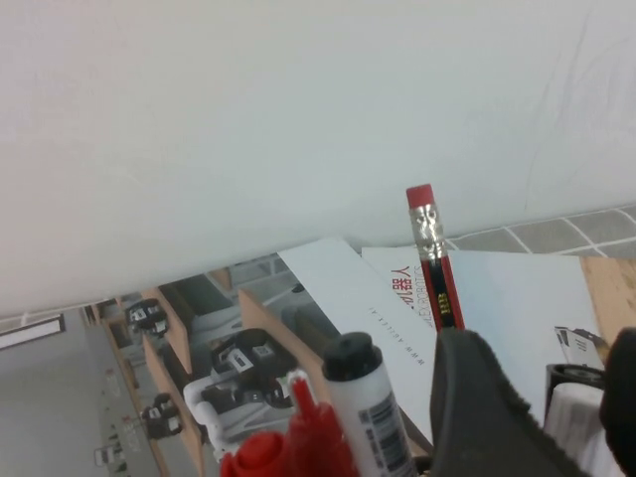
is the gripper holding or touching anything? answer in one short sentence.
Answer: it's hard to tell, but its dark fingers are right by a white item with a black top.
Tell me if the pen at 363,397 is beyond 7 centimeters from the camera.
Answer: yes
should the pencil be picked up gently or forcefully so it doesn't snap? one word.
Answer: gently
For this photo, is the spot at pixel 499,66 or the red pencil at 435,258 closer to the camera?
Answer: the red pencil at 435,258
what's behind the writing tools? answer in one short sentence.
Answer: there's a printed sheet with pictures and some text, with a plain white area above it.
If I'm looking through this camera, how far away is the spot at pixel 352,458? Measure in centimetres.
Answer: 15.8 centimeters
